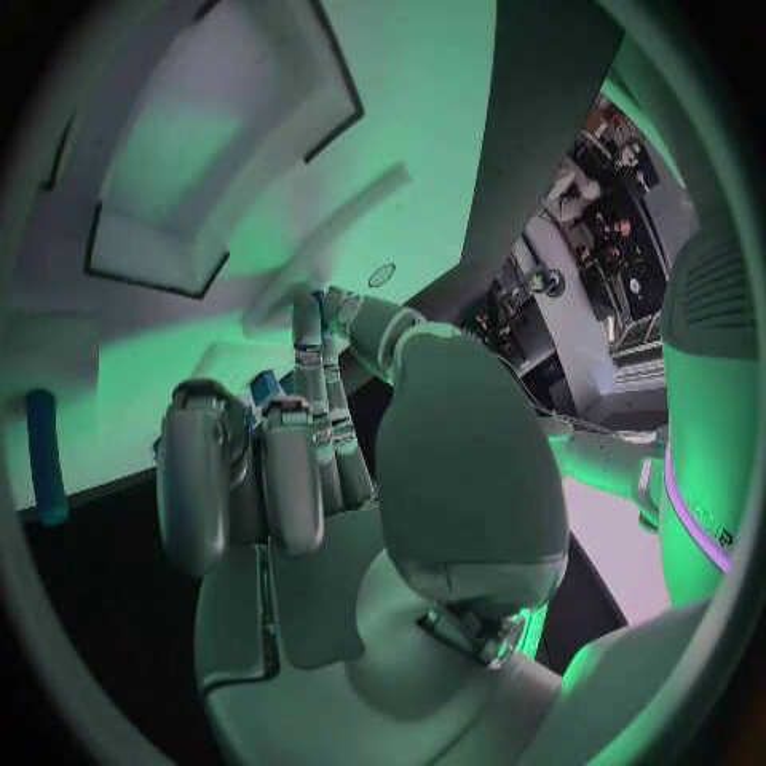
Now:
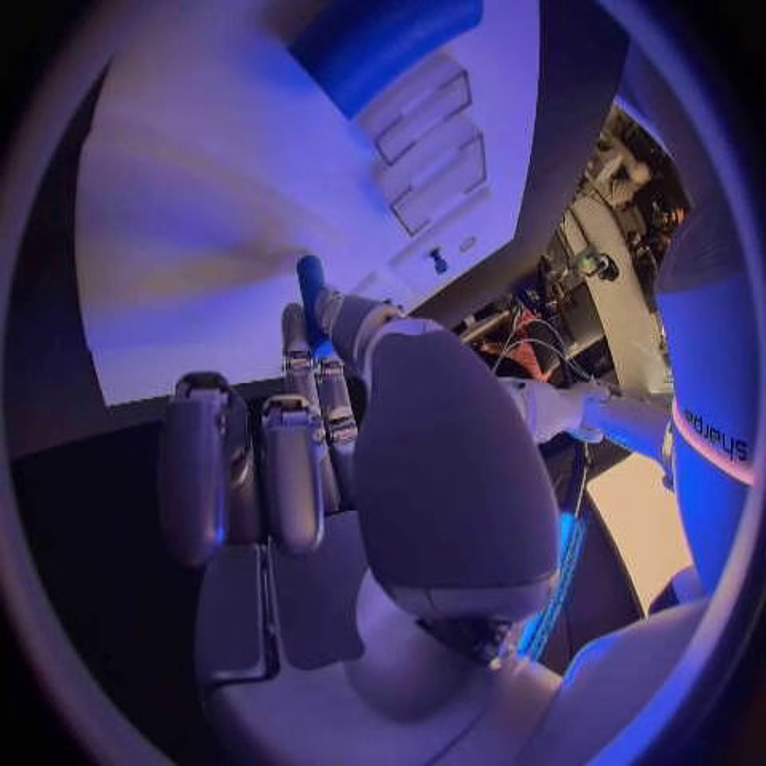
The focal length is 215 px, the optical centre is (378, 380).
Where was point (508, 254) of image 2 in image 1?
[453, 282]
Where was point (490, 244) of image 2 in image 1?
[426, 273]
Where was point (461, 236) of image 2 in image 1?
[369, 267]
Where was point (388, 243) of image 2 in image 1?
[211, 304]
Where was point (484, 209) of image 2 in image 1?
[405, 217]
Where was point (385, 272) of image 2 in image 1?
[237, 342]
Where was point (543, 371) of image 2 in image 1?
hidden
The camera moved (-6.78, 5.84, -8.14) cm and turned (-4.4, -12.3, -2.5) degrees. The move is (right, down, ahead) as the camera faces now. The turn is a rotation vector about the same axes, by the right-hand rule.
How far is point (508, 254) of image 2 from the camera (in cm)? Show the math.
Same point in image 1: (453, 282)
Lens distortion: too large to triangulate
Depth by eye ≈ 32.8 cm
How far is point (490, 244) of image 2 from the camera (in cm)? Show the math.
Same point in image 1: (426, 273)
Lens distortion: too large to triangulate
Depth by eye ≈ 26.2 cm
